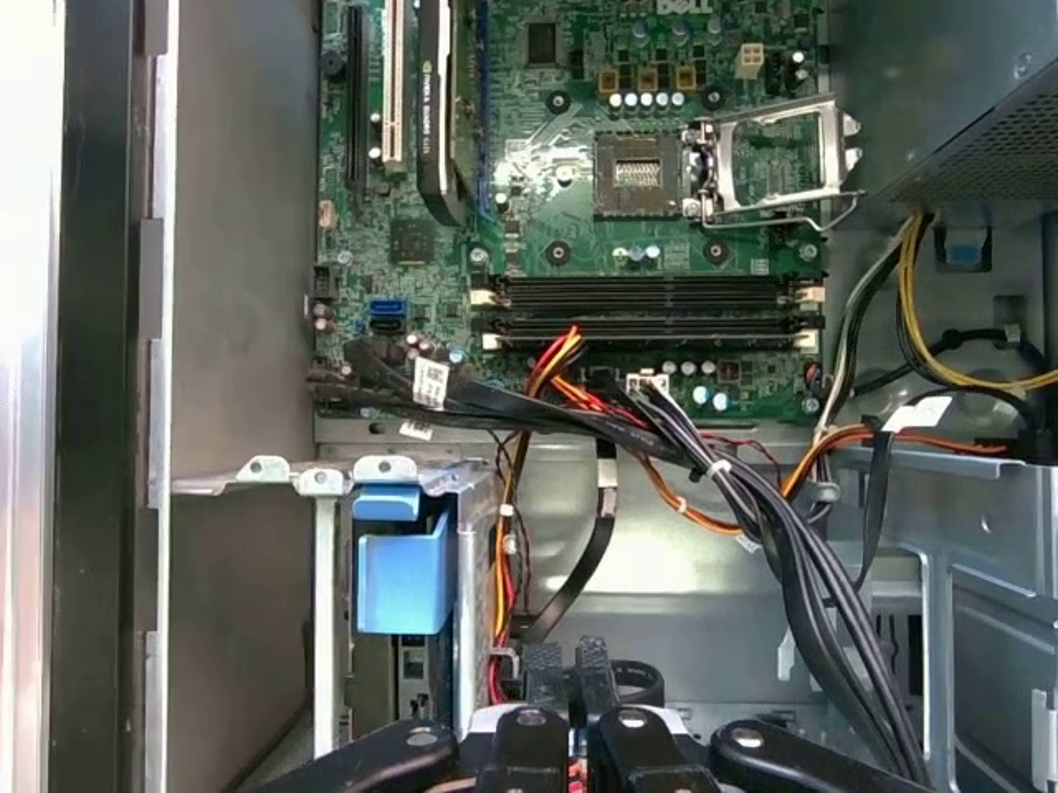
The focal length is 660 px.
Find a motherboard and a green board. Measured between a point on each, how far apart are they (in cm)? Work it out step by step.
Motherboard: pixel (519, 177), depth ≈ 31.8 cm
Green board: pixel (541, 50), depth ≈ 31.9 cm
Difference in the image plane ≈ 6.4 cm
Depth difference = 31.9 - 31.8 = 0.1 cm
Total distance = √(difference in the image plane² + depth difference²) = √(6.4² + 0.1²) = 6.4 cm
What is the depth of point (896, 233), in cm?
31.1
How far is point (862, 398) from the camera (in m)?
0.314
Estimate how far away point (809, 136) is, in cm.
30.0
